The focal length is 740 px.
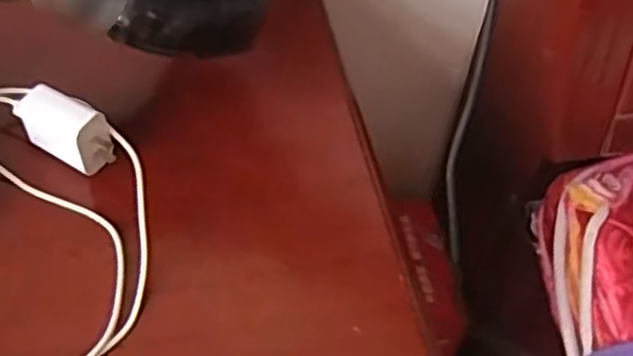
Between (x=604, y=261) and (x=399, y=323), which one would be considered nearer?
(x=399, y=323)

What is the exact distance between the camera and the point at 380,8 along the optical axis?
0.778 metres

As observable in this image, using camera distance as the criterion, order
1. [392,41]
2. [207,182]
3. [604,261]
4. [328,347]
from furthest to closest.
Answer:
[392,41] → [604,261] → [207,182] → [328,347]

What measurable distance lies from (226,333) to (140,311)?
53mm

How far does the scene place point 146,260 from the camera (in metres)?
0.452

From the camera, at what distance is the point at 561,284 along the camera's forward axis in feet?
2.133

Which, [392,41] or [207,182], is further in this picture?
[392,41]

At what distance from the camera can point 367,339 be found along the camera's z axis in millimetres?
437

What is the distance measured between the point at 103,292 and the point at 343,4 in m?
0.440

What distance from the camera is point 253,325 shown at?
1.446 ft

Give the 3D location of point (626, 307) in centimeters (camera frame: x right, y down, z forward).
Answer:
(23.9, 10.2, 61.0)

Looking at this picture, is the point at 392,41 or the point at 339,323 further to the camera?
the point at 392,41

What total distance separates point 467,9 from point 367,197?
0.350 metres

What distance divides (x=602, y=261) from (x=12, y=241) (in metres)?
0.458

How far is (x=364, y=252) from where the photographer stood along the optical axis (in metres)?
0.477

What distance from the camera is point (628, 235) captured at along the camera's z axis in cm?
64.0

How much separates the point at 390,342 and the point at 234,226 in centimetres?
12.3

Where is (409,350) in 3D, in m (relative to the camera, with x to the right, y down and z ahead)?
(0.053, 0.100, 0.435)

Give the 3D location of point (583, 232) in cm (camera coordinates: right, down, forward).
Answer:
(21.7, 4.6, 64.0)

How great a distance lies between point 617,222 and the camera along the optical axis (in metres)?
0.645

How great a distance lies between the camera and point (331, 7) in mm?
774

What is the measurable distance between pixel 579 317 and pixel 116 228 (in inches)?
14.89

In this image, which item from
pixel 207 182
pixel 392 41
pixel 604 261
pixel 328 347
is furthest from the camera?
pixel 392 41
